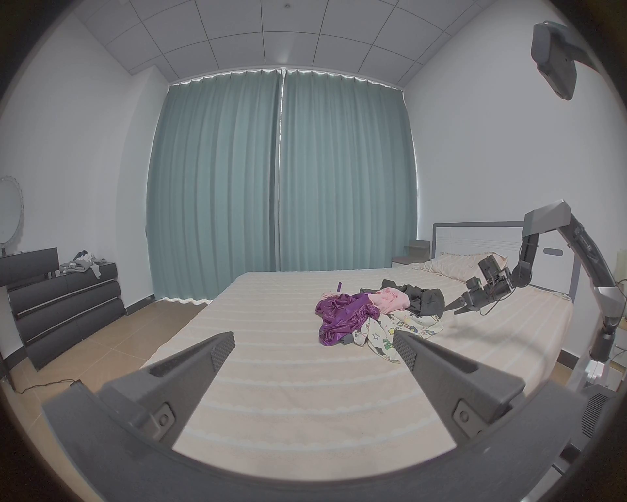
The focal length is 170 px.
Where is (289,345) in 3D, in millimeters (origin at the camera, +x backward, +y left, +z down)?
(-477, 73, 291)

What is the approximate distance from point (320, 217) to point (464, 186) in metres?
1.479

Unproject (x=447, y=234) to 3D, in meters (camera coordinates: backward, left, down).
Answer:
(-1.447, -1.375, -0.171)

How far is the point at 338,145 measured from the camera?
1.701m

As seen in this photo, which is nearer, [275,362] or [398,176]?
[275,362]

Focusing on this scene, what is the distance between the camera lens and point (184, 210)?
1.553 metres

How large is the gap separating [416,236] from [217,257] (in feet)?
7.825

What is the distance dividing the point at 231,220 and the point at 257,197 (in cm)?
35.4

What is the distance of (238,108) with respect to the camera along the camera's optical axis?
1485 millimetres

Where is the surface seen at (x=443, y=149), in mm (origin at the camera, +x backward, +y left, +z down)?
(-1364, -1405, -1095)

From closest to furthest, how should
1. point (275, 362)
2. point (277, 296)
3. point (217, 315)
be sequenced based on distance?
point (275, 362)
point (217, 315)
point (277, 296)

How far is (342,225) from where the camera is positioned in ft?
5.910

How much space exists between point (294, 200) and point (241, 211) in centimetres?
56.8

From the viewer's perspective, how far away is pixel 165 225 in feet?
5.022

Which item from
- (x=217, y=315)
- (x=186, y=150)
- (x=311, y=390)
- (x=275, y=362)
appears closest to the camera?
(x=311, y=390)

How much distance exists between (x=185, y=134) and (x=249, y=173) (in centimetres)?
101.1

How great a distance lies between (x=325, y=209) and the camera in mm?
1759

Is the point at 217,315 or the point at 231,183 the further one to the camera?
the point at 231,183

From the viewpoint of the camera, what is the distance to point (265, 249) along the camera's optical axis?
1704mm

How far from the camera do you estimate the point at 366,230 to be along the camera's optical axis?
6.059 feet

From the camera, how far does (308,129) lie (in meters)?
1.634

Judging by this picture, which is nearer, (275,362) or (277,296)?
(275,362)

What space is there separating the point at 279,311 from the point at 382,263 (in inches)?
61.37
